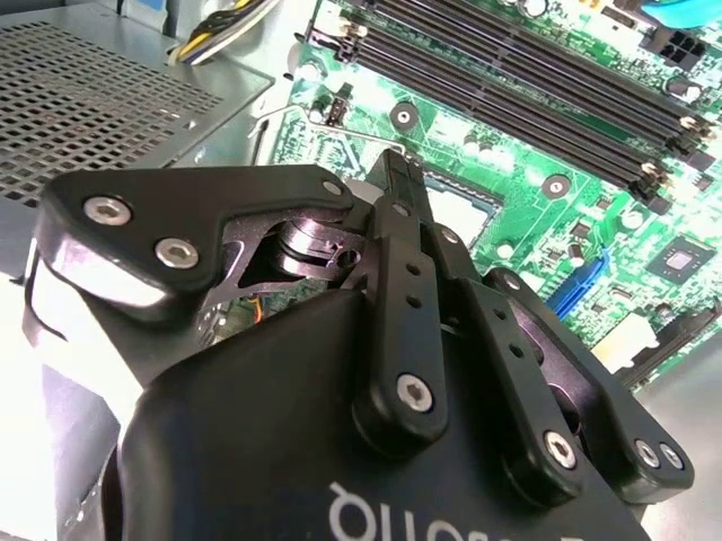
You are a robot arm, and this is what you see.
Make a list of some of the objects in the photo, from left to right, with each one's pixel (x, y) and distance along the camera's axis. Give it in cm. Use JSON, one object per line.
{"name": "perforated metal box", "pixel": [82, 86], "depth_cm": 14.1}
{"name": "yellow black cable bundle", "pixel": [221, 27], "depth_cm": 16.8}
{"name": "green motherboard", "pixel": [517, 204], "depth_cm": 21.0}
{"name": "blue cable connector", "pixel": [564, 300], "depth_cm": 22.4}

